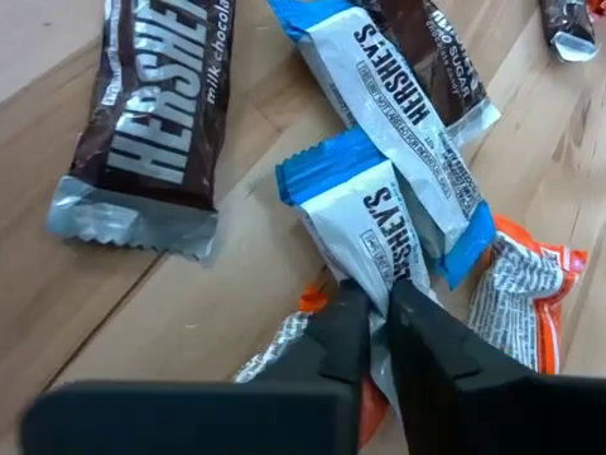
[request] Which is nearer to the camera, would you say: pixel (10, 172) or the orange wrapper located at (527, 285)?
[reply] pixel (10, 172)
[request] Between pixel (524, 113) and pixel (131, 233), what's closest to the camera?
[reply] pixel (131, 233)
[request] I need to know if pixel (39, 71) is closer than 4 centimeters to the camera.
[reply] No
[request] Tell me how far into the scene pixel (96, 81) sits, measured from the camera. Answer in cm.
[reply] 8.4
